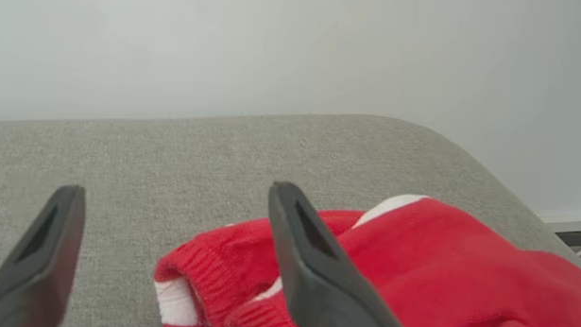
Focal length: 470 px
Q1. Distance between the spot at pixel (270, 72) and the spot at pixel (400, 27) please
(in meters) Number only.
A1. 0.130

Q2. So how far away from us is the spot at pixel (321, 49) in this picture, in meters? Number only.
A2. 0.471

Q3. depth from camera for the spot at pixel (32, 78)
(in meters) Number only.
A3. 0.416

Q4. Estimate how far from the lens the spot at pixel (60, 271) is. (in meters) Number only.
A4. 0.083

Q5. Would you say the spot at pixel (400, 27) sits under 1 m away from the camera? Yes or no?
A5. Yes.

